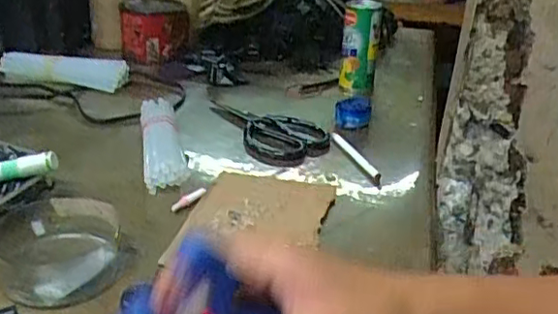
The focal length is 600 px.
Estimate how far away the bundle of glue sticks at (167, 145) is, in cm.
67.6
